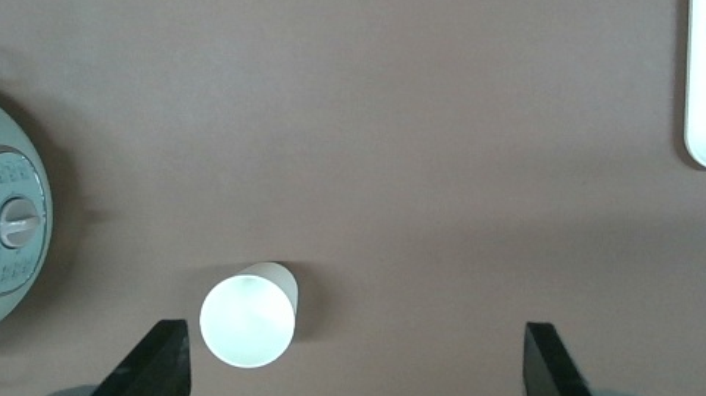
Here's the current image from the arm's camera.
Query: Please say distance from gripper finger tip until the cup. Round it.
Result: About 32cm
